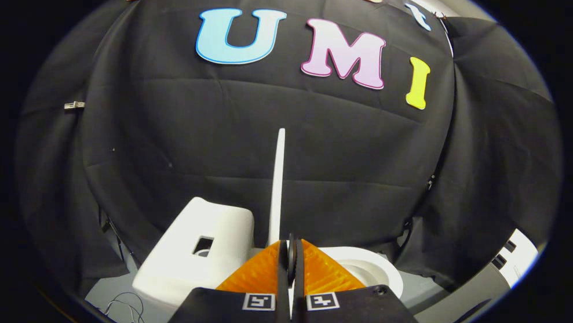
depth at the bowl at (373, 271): 0.497 metres
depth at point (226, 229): 0.398 metres
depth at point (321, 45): 0.598 metres
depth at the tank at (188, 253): 0.287 metres
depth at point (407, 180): 0.875 metres
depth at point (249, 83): 0.609 metres
